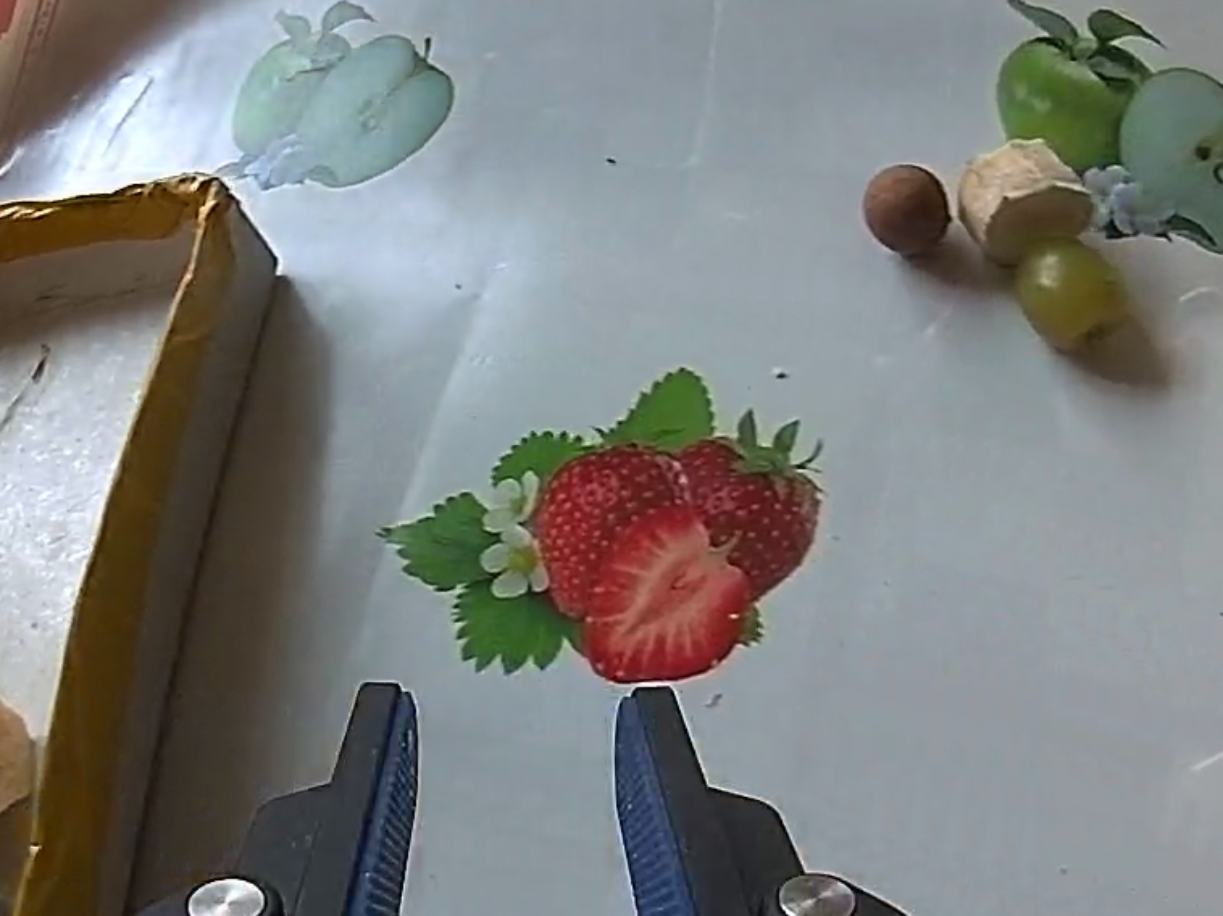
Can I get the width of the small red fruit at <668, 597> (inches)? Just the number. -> 1.4
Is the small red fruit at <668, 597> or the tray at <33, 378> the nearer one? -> small red fruit
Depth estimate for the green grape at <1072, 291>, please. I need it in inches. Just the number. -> 7.4
